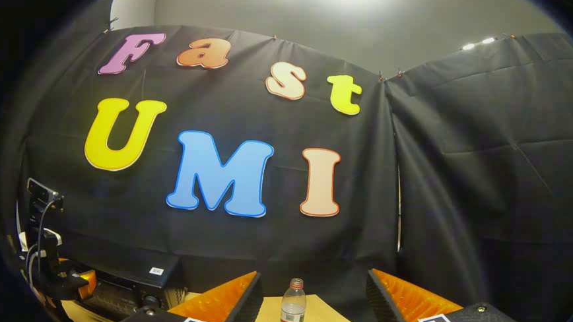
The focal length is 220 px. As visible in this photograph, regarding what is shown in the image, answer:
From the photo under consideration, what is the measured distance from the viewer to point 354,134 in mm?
959

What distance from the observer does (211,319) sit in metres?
0.07

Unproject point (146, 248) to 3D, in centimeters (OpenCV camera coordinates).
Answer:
(-47.7, 30.1, 53.5)

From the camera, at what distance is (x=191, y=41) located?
81.7cm

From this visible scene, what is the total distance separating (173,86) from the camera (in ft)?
2.36

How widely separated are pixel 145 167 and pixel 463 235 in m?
1.18

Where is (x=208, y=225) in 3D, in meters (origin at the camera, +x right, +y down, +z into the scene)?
(-0.260, 0.230, 0.634)

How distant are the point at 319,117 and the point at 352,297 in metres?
0.90

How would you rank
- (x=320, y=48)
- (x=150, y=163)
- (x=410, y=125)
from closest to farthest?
1. (x=150, y=163)
2. (x=410, y=125)
3. (x=320, y=48)

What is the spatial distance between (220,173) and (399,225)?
0.79m

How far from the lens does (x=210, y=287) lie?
57.0cm

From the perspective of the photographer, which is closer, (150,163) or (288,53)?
(150,163)

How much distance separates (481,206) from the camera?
0.51 m

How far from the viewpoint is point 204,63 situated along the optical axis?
0.80 m

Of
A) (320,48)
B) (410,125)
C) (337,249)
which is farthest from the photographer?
(320,48)

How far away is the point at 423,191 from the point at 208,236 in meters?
0.86

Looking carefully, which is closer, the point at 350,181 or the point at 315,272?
the point at 315,272

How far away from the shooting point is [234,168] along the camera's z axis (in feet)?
2.35

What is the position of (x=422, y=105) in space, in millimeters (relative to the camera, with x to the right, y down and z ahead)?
(677, -347, 896)

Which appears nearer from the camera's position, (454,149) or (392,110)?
(454,149)

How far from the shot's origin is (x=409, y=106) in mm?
956

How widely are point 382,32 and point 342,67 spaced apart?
661mm

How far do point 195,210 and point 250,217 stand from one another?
189mm
